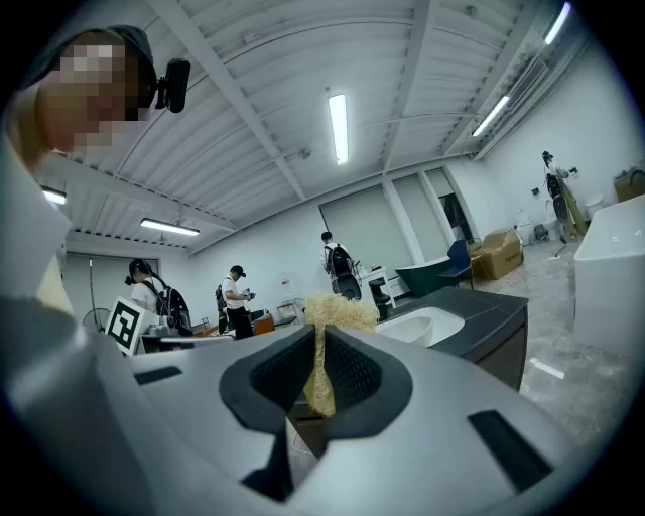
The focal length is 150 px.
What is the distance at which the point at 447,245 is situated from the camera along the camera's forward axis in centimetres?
292.3

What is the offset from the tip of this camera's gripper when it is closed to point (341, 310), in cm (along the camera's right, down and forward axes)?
(2.2, -0.6, 1.1)

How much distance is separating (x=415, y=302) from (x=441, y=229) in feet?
10.933

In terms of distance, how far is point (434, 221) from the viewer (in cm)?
303.2

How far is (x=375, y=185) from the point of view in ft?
10.826

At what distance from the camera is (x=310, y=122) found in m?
1.624

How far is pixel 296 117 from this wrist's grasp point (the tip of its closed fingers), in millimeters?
2231

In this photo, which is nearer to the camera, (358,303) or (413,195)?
(358,303)

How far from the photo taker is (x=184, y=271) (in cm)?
346.5

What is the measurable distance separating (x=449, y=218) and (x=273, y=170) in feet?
13.235

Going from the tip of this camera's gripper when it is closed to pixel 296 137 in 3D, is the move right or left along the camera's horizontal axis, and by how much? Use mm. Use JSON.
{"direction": "left", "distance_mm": 353}

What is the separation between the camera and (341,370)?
8.3cm

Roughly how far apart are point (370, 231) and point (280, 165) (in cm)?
222.0

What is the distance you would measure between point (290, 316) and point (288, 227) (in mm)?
1981

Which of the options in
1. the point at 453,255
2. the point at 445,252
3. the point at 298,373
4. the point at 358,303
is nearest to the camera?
the point at 298,373

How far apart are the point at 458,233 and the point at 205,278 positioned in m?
6.745

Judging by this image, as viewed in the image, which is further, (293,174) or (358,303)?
(293,174)

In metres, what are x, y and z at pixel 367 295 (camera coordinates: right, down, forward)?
(0.803, 0.778, 2.618)

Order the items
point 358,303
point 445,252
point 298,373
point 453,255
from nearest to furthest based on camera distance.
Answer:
point 298,373 < point 358,303 < point 453,255 < point 445,252

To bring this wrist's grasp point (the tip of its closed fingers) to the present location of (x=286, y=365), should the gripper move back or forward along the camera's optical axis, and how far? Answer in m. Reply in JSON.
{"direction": "back", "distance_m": 0.036}

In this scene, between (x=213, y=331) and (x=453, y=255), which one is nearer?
(x=453, y=255)

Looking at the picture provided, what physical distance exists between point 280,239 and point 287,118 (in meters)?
2.443

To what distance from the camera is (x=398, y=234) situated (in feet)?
10.362

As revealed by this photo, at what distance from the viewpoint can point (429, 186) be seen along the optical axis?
2.983 metres

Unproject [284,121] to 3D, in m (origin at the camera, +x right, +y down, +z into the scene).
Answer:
(-0.466, -1.612, 1.497)

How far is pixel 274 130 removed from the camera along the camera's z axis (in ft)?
5.203

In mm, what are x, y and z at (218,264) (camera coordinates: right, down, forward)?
(-2810, 323, 3619)
